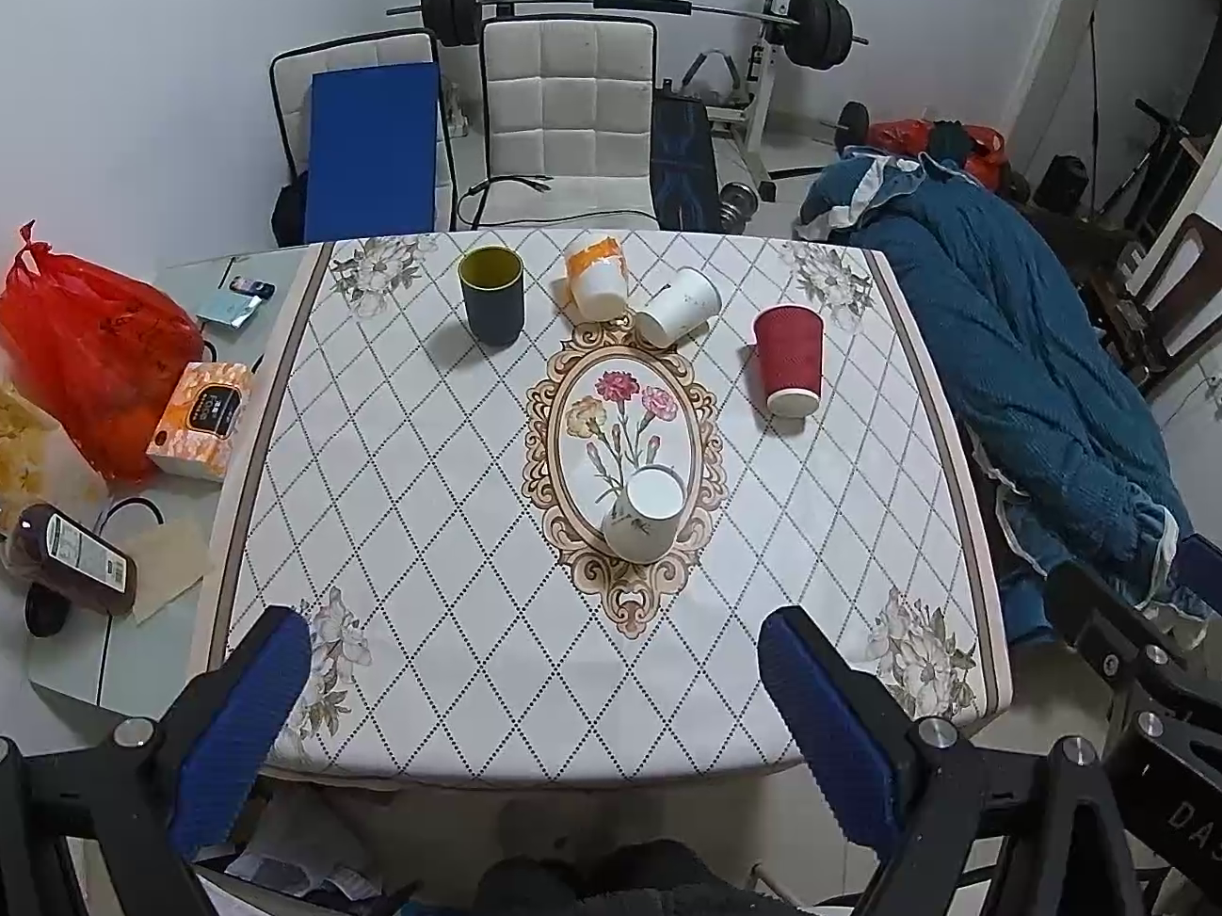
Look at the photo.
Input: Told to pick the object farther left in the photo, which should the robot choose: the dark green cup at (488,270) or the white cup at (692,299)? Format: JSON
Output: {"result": "the dark green cup"}
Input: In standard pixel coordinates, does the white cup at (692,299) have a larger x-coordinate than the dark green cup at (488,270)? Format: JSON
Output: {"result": "yes"}
